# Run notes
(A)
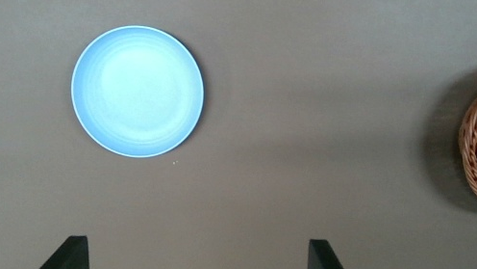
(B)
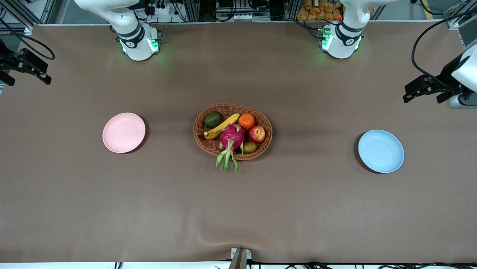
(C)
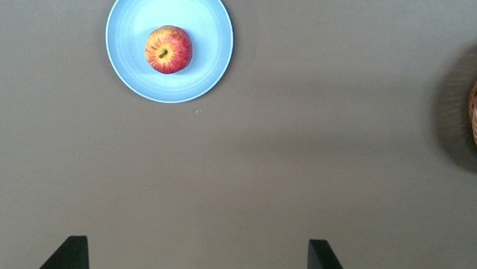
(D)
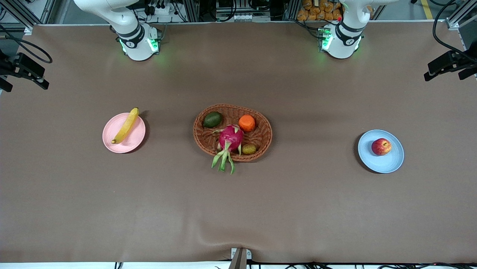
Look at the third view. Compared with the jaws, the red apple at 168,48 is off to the left.
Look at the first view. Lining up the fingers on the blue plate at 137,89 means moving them 12.1 centimetres to the left and 7.1 centimetres up.
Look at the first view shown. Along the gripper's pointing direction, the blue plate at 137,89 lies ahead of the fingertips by 41.7 centimetres.
